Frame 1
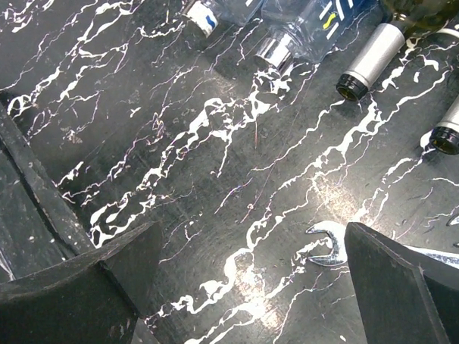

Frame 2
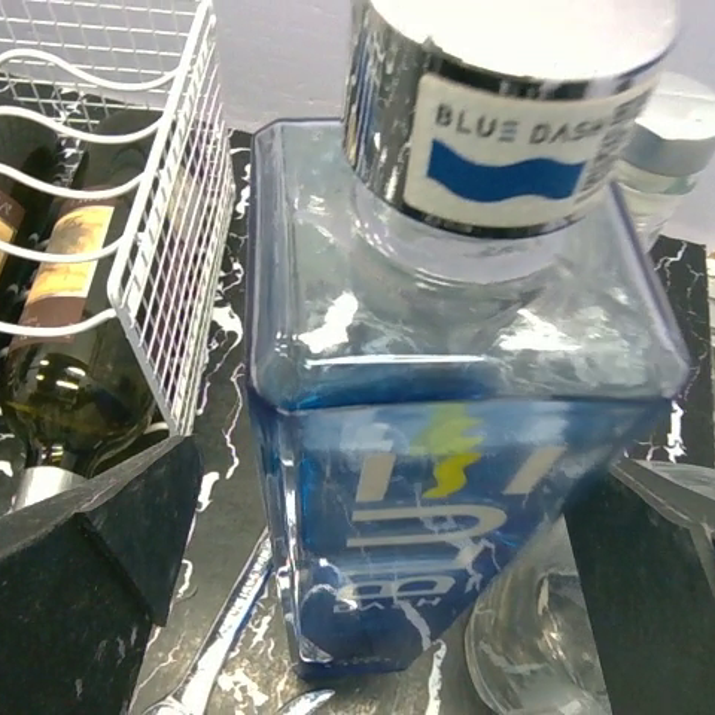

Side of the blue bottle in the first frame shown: right.
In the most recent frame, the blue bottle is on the right.
